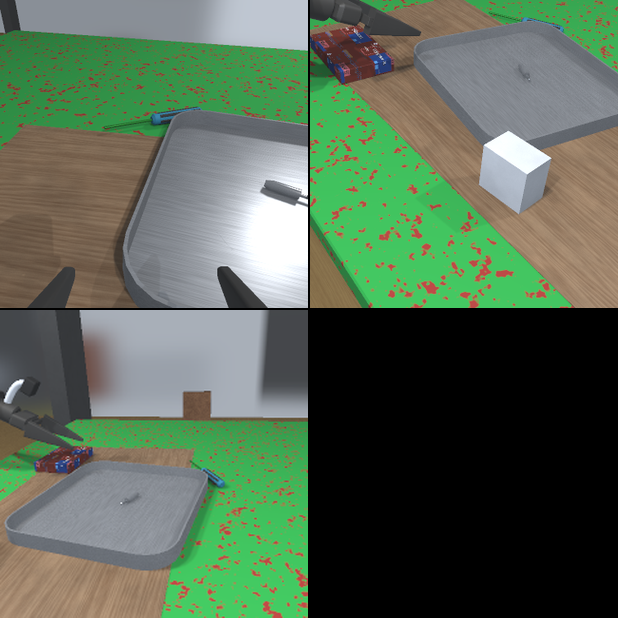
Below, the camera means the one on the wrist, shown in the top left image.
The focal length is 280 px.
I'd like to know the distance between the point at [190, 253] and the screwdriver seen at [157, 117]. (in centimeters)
~19.8 cm
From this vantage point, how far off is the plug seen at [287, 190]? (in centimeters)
~26.2 cm
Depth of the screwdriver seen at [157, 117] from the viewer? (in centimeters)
~36.3 cm
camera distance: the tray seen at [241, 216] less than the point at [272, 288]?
no
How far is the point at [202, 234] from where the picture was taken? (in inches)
~8.8 in
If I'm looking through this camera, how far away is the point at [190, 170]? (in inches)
~11.4 in
